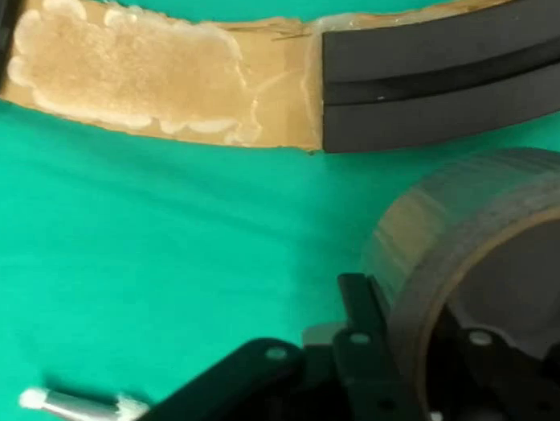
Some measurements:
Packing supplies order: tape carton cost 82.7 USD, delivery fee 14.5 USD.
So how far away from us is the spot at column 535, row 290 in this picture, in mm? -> Around 388 mm.
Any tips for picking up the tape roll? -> Grip the ring's wall, don't squeeze it hard.
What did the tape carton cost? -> The tape carton cost 82.7 USD.
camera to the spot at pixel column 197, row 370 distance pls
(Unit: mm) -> Around 388 mm.
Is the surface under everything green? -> Yes, the surface is green.
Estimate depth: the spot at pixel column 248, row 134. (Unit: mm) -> Around 346 mm.
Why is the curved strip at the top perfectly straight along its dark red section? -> The strip is curved, and that section is black or dark grey, not dark red.
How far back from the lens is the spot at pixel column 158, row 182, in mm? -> Around 353 mm.
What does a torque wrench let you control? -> It lets you control how much torque is applied when tightening a fastener.
